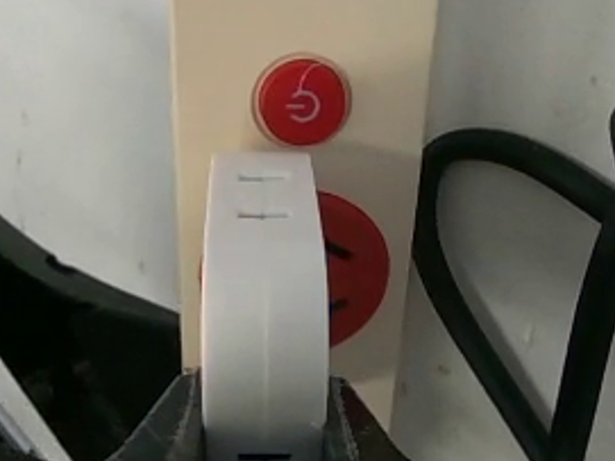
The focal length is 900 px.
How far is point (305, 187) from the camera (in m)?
0.14
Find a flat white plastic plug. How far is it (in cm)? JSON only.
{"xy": [271, 298], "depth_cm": 12.1}
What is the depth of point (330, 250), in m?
0.16
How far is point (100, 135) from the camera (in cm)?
32.0
